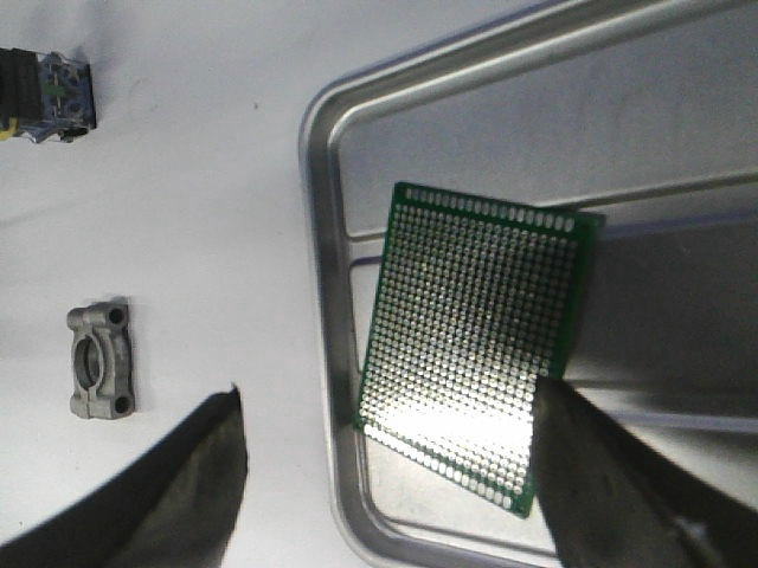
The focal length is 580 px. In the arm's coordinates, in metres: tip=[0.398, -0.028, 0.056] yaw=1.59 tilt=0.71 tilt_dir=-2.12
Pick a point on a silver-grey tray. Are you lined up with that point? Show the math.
Silver-grey tray: pixel (614, 109)
Where the gripper would land if it went straight down: (497, 387)
Gap right in the picture ≈ 0.031 m
Gap up in the picture ≈ 0.068 m
Picture right, in the arm's axes = (cos(yaw), sin(yaw)) = (cos(1.59), sin(1.59)) = (-0.019, 1.000)
Picture up, in the arm's axes = (-sin(yaw), cos(yaw)) = (-1.000, -0.019)
Move = gap right × picture right + gap up × picture up = 0.031 × (-0.019, 1.000) + 0.068 × (-1.000, -0.019) = (-0.069, 0.030) m
Target = tip + move = (0.398, -0.028) + (-0.069, 0.030) = (0.329, 0.002) m
Distance to move = √((-0.069)² + 0.030²) = 0.075 m
Lined up (within 0.02 m)? 0.075 ≥ 0.02, so no
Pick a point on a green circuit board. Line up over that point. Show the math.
Green circuit board: pixel (482, 277)
Where the gripper would land if it went straight down: (497, 387)
Gap right in the picture ≈ -0.003 m
Gap up in the picture ≈ 0.030 m
Picture right, in the arm's axes = (cos(yaw), sin(yaw)) = (cos(1.59), sin(1.59)) = (-0.019, 1.000)
Picture up, in the arm's axes = (-sin(yaw), cos(yaw)) = (-1.000, -0.019)
Move = gap right × picture right + gap up × picture up = -0.003 × (-0.019, 1.000) + 0.030 × (-1.000, -0.019) = (-0.030, -0.004) m
Target = tip + move = (0.398, -0.028) + (-0.030, -0.004) = (0.368, -0.032) m
Distance to move = √((-0.030)² + (-0.004)²) = 0.030 m
Lined up already (within 0.02 m)? 0.030 ≥ 0.02, so no
